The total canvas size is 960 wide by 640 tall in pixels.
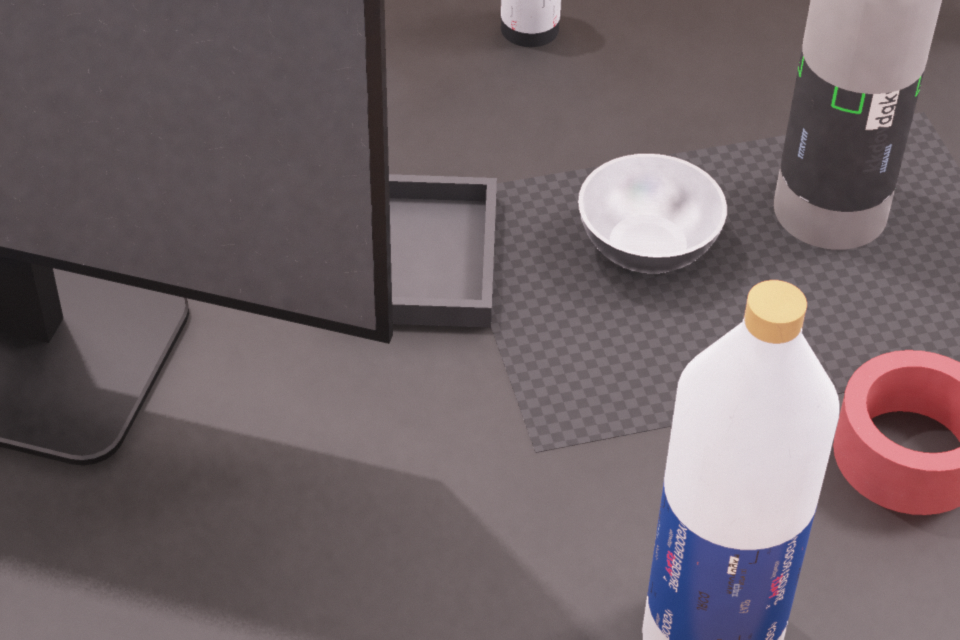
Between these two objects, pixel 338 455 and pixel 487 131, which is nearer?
pixel 338 455

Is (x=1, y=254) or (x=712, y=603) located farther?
(x=1, y=254)

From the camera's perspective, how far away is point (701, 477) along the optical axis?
40.20 inches

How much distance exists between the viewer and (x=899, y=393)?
1.307 meters

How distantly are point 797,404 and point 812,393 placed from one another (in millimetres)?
12

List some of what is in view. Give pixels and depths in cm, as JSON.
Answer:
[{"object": "bottle", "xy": [742, 478], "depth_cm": 100.4}, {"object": "tray", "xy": [442, 249], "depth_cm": 141.6}]

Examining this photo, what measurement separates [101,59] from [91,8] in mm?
37

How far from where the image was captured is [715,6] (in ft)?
5.336

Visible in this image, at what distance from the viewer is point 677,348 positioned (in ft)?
4.453

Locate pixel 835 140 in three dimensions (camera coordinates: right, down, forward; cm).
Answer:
(25.5, -12.9, 135.1)

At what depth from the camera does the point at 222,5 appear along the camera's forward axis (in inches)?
41.21

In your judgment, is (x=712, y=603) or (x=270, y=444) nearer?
(x=712, y=603)

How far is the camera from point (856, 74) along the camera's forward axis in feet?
4.276

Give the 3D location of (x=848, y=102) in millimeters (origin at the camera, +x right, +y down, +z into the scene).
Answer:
(259, -153, 1323)

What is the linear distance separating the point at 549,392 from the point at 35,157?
39.0 centimetres

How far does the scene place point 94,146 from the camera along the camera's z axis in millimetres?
1160

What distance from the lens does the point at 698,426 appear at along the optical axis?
1.003 metres

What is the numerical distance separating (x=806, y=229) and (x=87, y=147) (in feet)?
1.824
